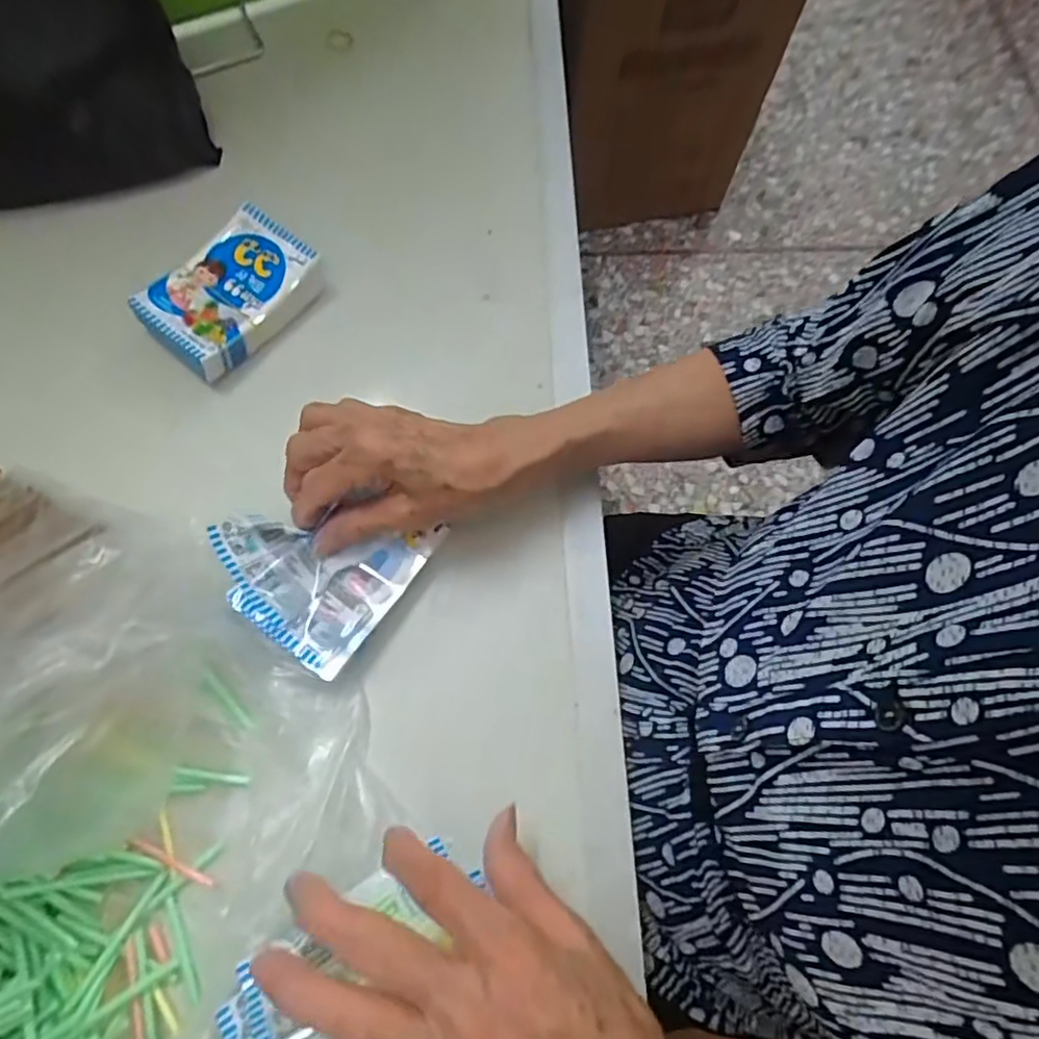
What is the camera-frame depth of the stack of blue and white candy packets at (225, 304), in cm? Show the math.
Edge pixels: (164, 347), (297, 237)
True size across the line of sight ≈ 11.2 cm
Size in the image = √((297 - 164)² + (347 - 237)²) = 173 px
Focal length ≈ 650 px
Depth = focal length × true size / size in the image = 650 × 11.2 / 173 = 42.1 cm
